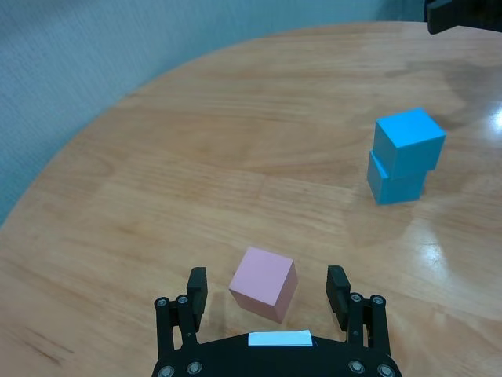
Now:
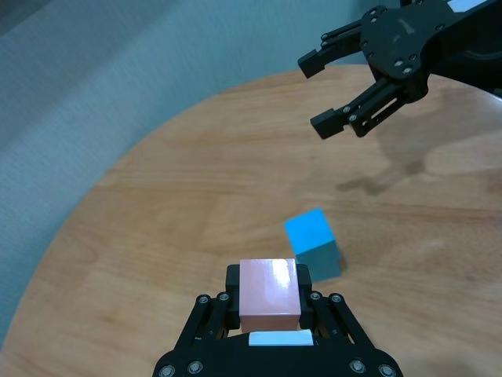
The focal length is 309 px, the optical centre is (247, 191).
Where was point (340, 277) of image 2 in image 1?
[418, 201]
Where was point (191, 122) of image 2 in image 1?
[229, 58]
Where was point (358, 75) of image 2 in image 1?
[417, 29]
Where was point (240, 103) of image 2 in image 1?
[286, 46]
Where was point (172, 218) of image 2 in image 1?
[207, 139]
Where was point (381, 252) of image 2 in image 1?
[465, 180]
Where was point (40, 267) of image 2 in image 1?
[40, 177]
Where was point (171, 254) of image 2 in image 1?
[207, 171]
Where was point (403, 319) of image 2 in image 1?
[501, 243]
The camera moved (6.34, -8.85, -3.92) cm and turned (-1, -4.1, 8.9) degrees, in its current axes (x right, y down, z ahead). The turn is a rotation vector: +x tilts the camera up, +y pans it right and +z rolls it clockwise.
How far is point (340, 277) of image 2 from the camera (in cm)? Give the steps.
In image 1: (418, 201)
Lens distortion: small
Corrected for the turn = (418, 201) rotated by (1, 4.1, -8.9) degrees = (447, 166)
Disparity in y = 166 - 277 = -111 px
Pixels from centre = 166 - 191 = -25 px
Depth = (focal length · move down - pixels from centre · move ahead) / disparity = (309 · (-8.85) - (-25) · (-3.92)) / (-111) = (-2734.65 - 98) / (-111) = -2832.65 / (-111) = 25.5 cm
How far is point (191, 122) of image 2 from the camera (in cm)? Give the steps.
In image 1: (229, 58)
Lens distortion: small
Corrected for the turn = (229, 58) rotated by (1, 4.1, -8.9) degrees = (230, 55)
Disparity in y = 55 - 122 = -67 px
Pixels from centre = 55 - 191 = -136 px
Depth = (focal length · move down - pixels from centre · move ahead) / disparity = (309 · (-8.85) - (-136) · (-3.92)) / (-67) = (-2734.65 - 533.12) / (-67) = -3267.77 / (-67) = 48.8 cm
